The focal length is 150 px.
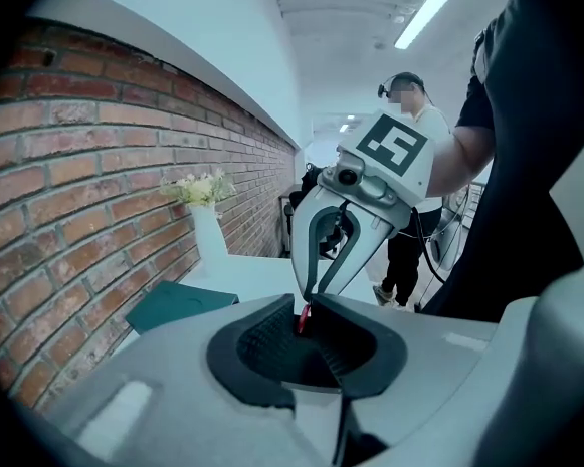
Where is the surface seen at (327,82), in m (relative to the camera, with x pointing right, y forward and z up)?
(0.590, 1.863, 2.600)

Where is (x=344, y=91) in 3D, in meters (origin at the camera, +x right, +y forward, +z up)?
(0.889, 1.893, 2.436)

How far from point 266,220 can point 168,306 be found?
1.092m

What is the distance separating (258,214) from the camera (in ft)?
3.737

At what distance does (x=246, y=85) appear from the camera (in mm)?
489

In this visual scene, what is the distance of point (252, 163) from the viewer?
97.7cm

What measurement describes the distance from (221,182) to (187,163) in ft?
0.697

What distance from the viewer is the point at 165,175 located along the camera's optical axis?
0.365 m

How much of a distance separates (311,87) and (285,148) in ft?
4.616

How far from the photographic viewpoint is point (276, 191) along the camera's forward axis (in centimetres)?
161.5

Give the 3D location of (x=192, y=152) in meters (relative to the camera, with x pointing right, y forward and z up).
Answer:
(-0.370, 0.457, 0.292)

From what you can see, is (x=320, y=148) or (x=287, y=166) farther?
(x=320, y=148)

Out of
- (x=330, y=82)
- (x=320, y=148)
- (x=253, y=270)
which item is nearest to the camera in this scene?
(x=253, y=270)

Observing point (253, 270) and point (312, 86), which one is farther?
point (312, 86)

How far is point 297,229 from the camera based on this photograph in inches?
5.81

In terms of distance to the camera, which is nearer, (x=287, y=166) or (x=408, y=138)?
(x=408, y=138)

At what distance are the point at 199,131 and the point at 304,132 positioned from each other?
253.2cm

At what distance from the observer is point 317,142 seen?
2975mm

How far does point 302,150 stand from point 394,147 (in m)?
2.908

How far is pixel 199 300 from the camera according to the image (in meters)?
0.296

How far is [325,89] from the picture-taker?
6.374ft

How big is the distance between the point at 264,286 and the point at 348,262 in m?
0.354

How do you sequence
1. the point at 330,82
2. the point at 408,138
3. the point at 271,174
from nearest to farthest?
the point at 408,138
the point at 271,174
the point at 330,82
